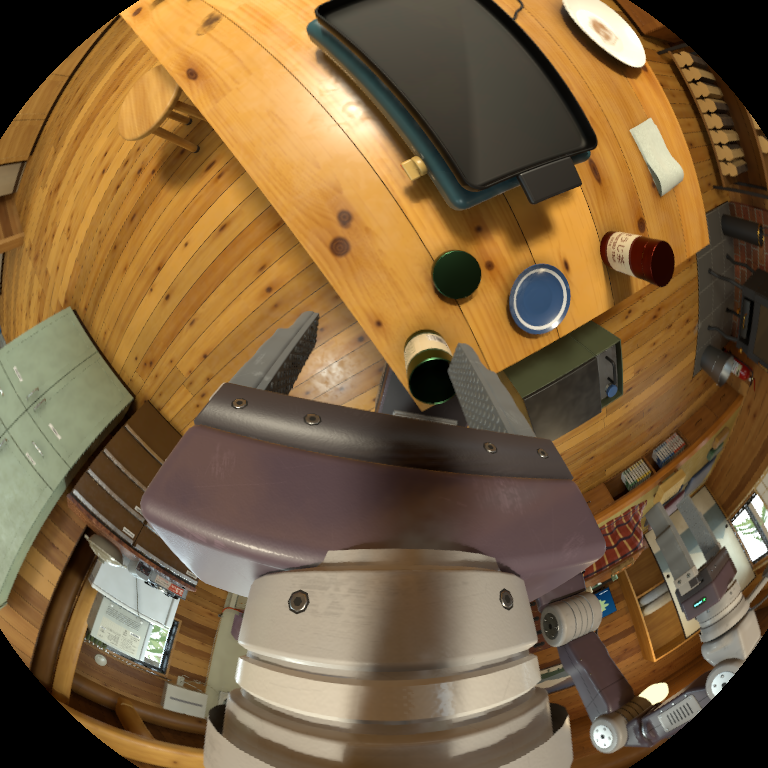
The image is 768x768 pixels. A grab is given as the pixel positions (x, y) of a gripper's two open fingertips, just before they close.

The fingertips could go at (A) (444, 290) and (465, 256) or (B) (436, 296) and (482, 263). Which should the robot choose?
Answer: B

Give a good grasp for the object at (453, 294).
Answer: [[439, 297], [470, 248]]

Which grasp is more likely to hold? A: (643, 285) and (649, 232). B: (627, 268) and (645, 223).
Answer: A

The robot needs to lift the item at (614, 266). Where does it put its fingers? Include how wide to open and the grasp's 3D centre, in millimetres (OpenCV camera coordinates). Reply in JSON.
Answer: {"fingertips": [[645, 286], [651, 232]], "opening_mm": 90, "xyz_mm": [411, -192, 250]}

